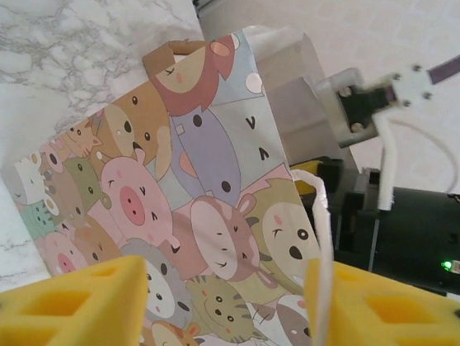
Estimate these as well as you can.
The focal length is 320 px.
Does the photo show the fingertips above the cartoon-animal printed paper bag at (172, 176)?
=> No
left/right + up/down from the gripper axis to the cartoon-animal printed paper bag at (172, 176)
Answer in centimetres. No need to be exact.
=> Left by 3 centimetres, then down by 2 centimetres
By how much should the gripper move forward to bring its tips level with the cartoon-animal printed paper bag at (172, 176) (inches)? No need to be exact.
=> 4 inches
